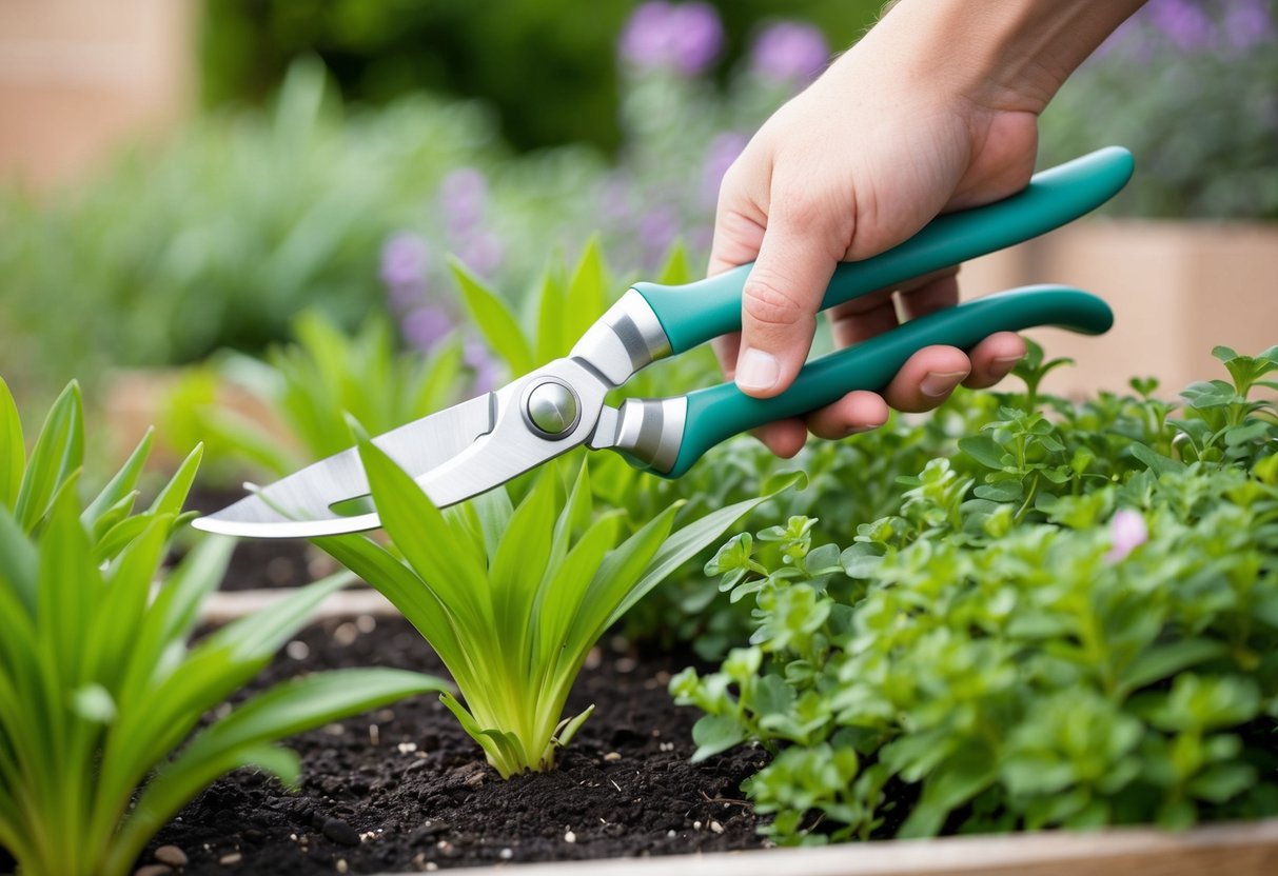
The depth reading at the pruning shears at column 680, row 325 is 43 centimeters.
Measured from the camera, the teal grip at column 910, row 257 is 44 centimeters away.
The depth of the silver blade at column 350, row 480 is 41 centimeters.
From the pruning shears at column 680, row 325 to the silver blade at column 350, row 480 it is 9 centimeters.
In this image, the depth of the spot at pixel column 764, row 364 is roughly 42 centimeters.
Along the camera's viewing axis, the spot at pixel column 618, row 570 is 40 centimeters out.
